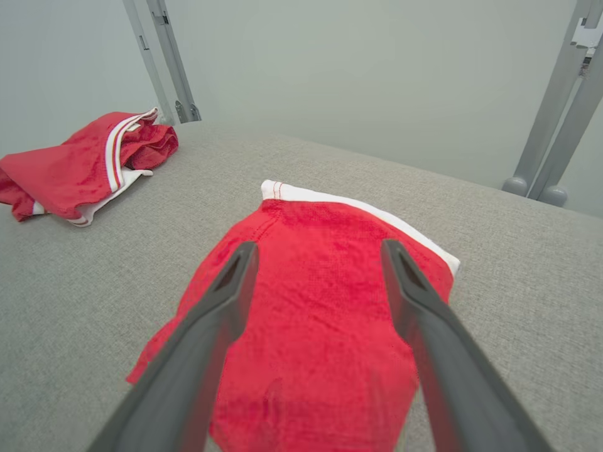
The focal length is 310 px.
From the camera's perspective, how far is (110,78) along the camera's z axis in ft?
2.58

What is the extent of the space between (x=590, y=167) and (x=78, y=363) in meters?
0.72

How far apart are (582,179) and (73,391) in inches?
28.73

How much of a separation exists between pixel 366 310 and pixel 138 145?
1.180 ft

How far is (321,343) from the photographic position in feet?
0.56

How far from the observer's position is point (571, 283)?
228mm

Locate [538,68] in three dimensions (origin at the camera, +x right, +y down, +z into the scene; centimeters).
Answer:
(37.1, -24.7, 46.3)

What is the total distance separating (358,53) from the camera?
623 mm

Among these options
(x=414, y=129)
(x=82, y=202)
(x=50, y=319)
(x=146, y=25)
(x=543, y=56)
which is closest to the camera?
(x=50, y=319)

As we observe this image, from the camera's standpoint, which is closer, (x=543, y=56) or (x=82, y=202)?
(x=82, y=202)

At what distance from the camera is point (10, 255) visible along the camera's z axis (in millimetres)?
324

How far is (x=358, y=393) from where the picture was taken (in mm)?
154

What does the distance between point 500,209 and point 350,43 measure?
1.584ft

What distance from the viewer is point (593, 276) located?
0.23m

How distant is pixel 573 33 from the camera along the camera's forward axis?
1.369ft

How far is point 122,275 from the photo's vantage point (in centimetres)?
27.7

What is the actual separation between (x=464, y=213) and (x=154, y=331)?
11.56 inches

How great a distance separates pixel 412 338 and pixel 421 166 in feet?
2.17

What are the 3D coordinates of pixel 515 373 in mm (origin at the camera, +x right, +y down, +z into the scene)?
(129, 89, 181)

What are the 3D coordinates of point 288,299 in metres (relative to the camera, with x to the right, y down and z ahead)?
(-0.008, 0.046, 0.193)

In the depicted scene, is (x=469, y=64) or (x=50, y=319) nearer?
(x=50, y=319)

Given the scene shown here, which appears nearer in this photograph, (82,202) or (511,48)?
(82,202)

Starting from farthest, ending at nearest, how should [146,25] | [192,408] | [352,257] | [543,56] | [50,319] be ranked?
[146,25], [543,56], [50,319], [352,257], [192,408]
